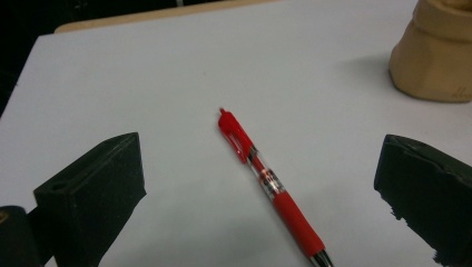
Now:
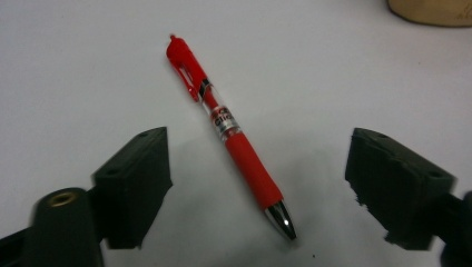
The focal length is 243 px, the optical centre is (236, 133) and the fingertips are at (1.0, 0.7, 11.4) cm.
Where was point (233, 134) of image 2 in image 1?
[279, 192]
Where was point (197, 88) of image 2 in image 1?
[246, 153]
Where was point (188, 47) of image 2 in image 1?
[235, 119]
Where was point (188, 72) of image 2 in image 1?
[237, 139]
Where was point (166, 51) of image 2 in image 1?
[217, 122]
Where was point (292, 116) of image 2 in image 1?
[325, 177]
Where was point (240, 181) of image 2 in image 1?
[286, 232]
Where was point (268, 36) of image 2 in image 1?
[299, 109]
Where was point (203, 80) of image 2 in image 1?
[251, 146]
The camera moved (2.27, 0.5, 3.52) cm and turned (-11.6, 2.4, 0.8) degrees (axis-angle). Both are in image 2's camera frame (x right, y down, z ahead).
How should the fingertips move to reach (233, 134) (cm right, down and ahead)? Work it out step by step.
Match in image 1: (279, 192)
Lens distortion: small
Corrected for the turn = (279, 192) rotated by (11.6, -2.4, -0.8) degrees = (268, 141)
Parallax in x = 268 - 233 = 35 px
Pixels from centre = 268 - 236 = 32 px
Depth = (focal length × move right - pixels from centre × move ahead) / parallax = (243 × 2.27 - 32 × 3.52) / 35 = (551.61 - 112.64) / 35 = 438.97 / 35 = 12.5 cm
Right of the camera = (x - centre x) × depth / focal length = (233 - 236) × 12.5 / 243 = -0.2 cm
Down from the camera = (y - centre y) × depth / focal length = (134 - 133) × 12.5 / 243 = 0.1 cm
From the fingertips = (right, down, depth) - fingertips = (-0.2, 0.1, 12.5) - (1.0, 0.7, 11.4) = (-1.2, -0.6, 1.1) cm
Between the fingers? maybe
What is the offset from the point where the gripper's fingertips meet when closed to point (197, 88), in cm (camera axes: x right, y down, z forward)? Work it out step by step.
Match in image 1: (246, 153)
Lens distortion: small
Corrected for the turn = (246, 153) rotated by (11.6, -2.4, -0.8) degrees = (236, 104)
Parallax in x = 236 - 197 = 39 px
Pixels from centre = 236 - 236 = 0 px
Depth = (focal length × move right - pixels from centre × move ahead) / parallax = (243 × 2.27 - 0 × 3.52) / 39 = (551.61 - 0) / 39 = 551.61 / 39 = 14.1 cm
Right of the camera = (x - centre x) × depth / focal length = (197 - 236) × 14.1 / 243 = -2.3 cm
Down from the camera = (y - centre y) × depth / focal length = (88 - 133) × 14.1 / 243 = -2.6 cm
From the fingertips = (right, down, depth) - fingertips = (-2.3, -2.6, 14.1) - (1.0, 0.7, 11.4) = (-3.3, -3.3, 2.7) cm
Between the fingers? no
